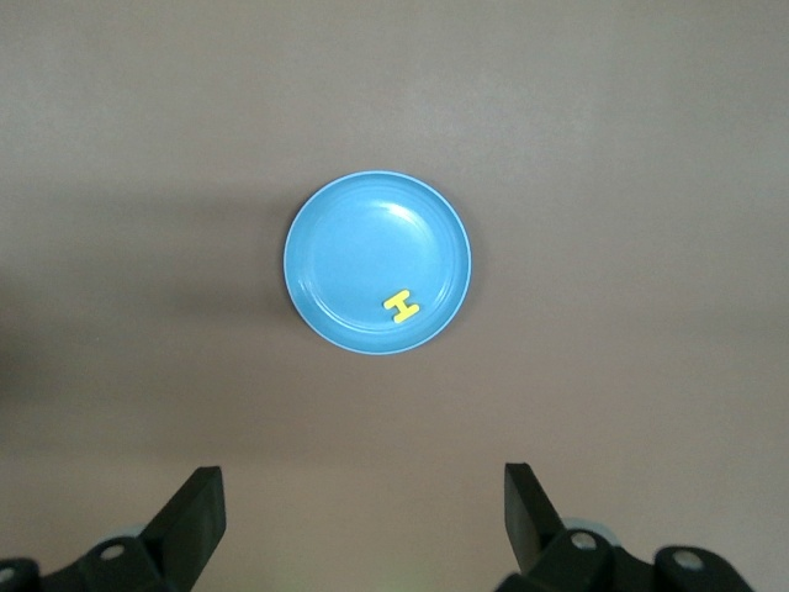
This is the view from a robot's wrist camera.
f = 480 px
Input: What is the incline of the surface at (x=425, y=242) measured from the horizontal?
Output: 3 deg
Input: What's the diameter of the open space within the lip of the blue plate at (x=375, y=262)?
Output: 19 cm
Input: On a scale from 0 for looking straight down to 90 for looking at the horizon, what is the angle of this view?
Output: 15 deg
